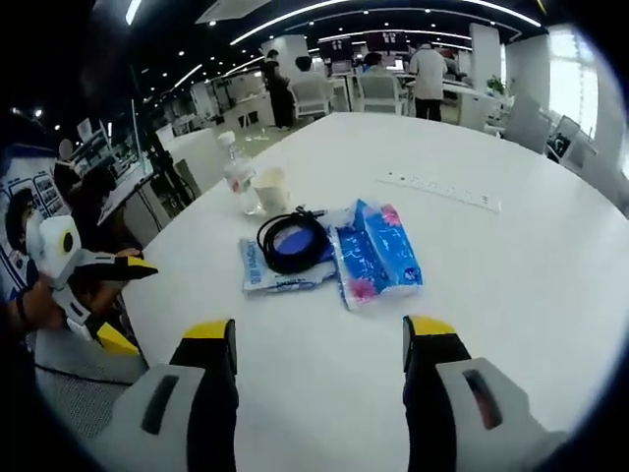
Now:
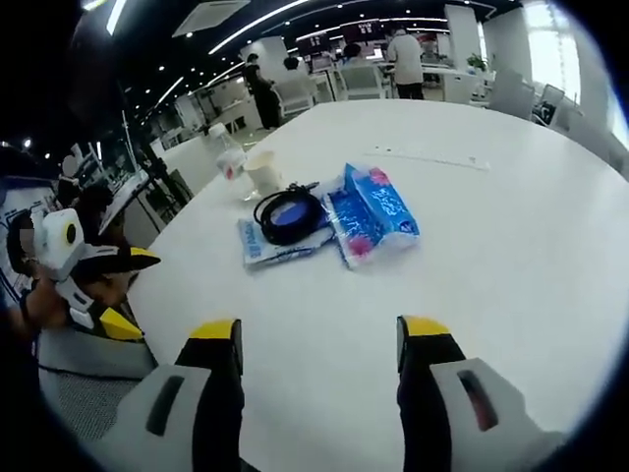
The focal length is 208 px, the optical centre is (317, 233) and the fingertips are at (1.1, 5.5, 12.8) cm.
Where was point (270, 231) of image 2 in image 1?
[272, 257]
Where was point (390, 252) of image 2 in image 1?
[393, 298]
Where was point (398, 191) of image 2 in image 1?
[407, 232]
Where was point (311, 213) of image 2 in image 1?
[315, 243]
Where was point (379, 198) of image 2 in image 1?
[387, 239]
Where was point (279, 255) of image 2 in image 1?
[279, 285]
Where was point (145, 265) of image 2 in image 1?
[143, 275]
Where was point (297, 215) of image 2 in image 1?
[301, 244]
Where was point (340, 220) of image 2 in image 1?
[345, 257]
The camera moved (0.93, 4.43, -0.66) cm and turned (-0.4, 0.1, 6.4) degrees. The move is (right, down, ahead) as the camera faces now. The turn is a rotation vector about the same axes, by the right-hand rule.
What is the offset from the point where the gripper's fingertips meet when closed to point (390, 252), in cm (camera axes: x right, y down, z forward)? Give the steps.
In image 1: (393, 298)
Lens distortion: too large to triangulate
Depth by eye ≈ 25.0 cm
Right of the camera ≈ 9.2 cm
Down from the camera ≈ 2.4 cm
From the fingertips = (right, down, depth) − fingertips = (9.2, 2.4, 25.0) − (1.1, 5.5, 12.8) = (8.1, -3.1, 12.2) cm
Is that point where the fingertips would close? no
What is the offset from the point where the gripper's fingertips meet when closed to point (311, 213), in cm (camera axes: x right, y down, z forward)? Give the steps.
In image 1: (315, 243)
Lens distortion: small
Without the rotation = (315, 243) rotated by (0.4, -0.1, -6.4) degrees = (316, 242)
Disparity in y = 242 − 213 = 29 px
Pixels from centre = 242 − 233 = 9 px
Depth = (focal length × move down − pixels from centre × move ahead) ÷ disparity = (208 × 4.43 − 9 × (-0.66)) ÷ 29 = (921.44 − (-5.94)) ÷ 29 = 927.38 ÷ 29 = 32.0 cm
Right of the camera = (x − centre x) × depth ÷ focal length = (311 − 317) × 32.0 ÷ 208 = -0.9 cm
Down from the camera = (y − centre y) × depth ÷ focal length = (213 − 233) × 32.0 ÷ 208 = -3.1 cm
From the fingertips = (right, down, depth) − fingertips = (-0.9, -3.1, 32.0) − (1.1, 5.5, 12.8) = (-2.0, -8.6, 19.2) cm
Is that point where the fingertips would close? no
